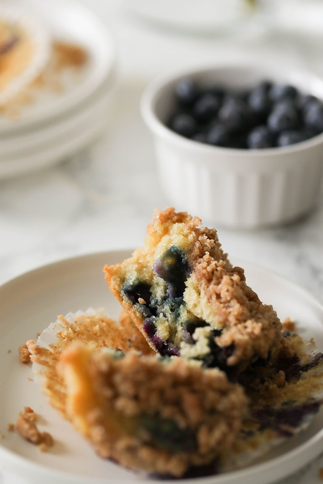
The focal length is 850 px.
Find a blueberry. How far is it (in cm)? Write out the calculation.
Position in the image: (169, 434)
Opposite edges: (141, 419), (196, 448)
Size in the image = √((196 − 141)² + (448 − 419)²) = 62 px
Actual size ≈ 2.1 cm
Distance from the camera = focal length × actual size ÷ size in the image = 850 × 2.1 ÷ 62 = 28.8 cm
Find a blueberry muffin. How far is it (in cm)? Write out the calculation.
Position in the image: (151, 408)
Opposite edges: (65, 384), (238, 431)
Size in the image = √((238 − 65)² + (431 − 384)²) = 179 px
Actual size ≈ 6.1 cm
Distance from the camera = focal length × actual size ÷ size in the image = 850 × 6.1 ÷ 179 = 29.0 cm
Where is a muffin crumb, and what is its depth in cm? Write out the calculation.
Position in the image: (32, 430)
Opposite edges: (19, 414), (48, 449)
Size in the image = √((48 − 19)² + (449 − 414)²) = 45 px
Actual size ≈ 1.7 cm
Distance from the camera = focal length × actual size ÷ size in the image = 850 × 1.7 ÷ 45 = 32.1 cm
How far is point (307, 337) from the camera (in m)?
0.36
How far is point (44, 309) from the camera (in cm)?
39.1
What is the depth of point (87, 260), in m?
0.41
